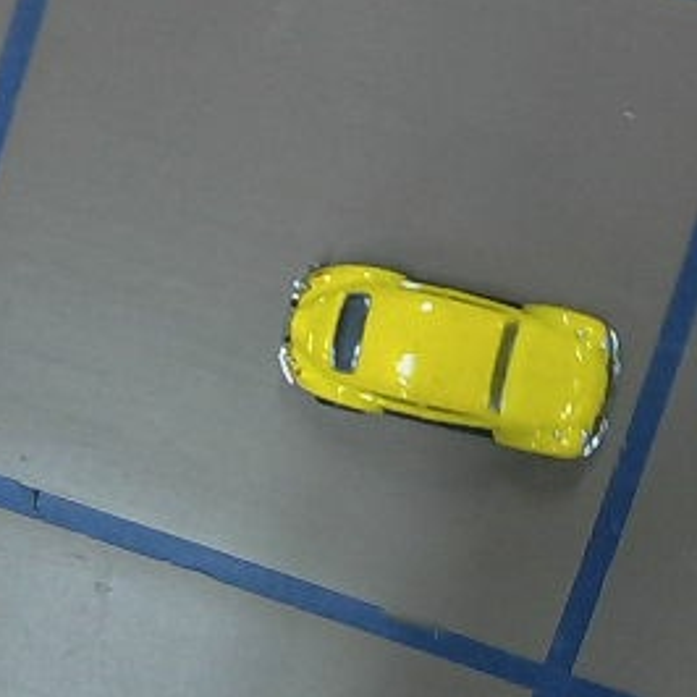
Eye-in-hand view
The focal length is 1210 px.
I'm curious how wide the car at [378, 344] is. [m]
0.044 m
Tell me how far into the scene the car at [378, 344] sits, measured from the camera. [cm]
38.5 cm
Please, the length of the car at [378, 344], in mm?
108 mm
